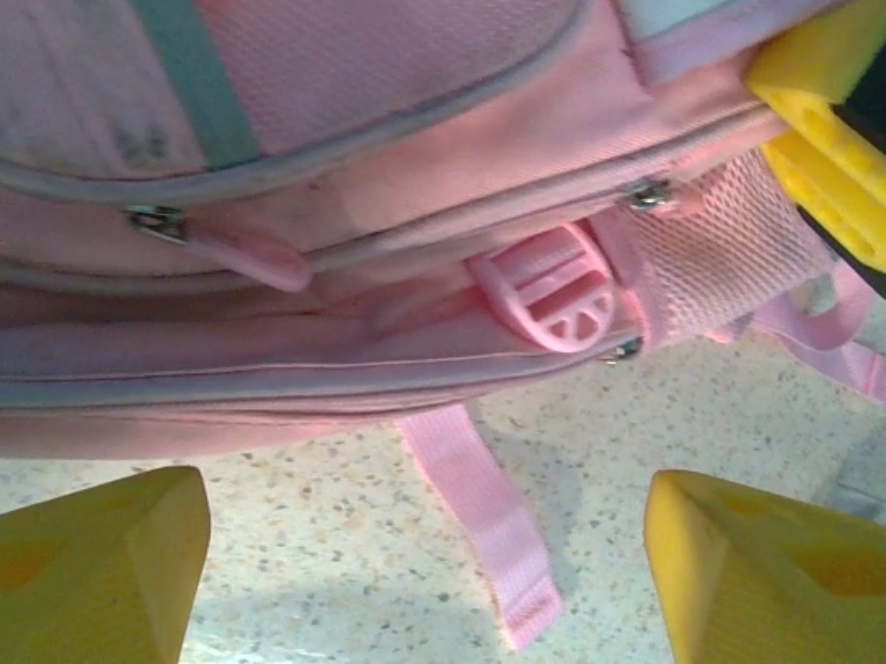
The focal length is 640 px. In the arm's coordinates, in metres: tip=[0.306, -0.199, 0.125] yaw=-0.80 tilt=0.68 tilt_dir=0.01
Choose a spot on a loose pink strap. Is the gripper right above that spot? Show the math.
Loose pink strap: pixel (490, 526)
Going straight down, the gripper lands at: (304, 425)
Offset right in the picture ≈ 0.090 m
Offset up in the picture ≈ -0.060 m
Picture right, in the arm's axes = (cos(yaw), sin(yaw)) = (cos(-0.80), sin(-0.80)) = (0.697, -0.717)
Picture up, in the arm's axes = (-sin(yaw), cos(yaw)) = (0.717, 0.697)
Move = offset right × picture right + offset up × picture up = 0.090 × (0.697, -0.717) + (-0.060) × (0.717, 0.697) = (0.020, -0.106) m
New position = tip + move = (0.306, -0.199) + (0.020, -0.106) = (0.326, -0.305) m
Distance to move = √(0.020² + (-0.106)²) = 0.108 m
Lined up (within 0.02 m)? 0.108 ≥ 0.02, so no
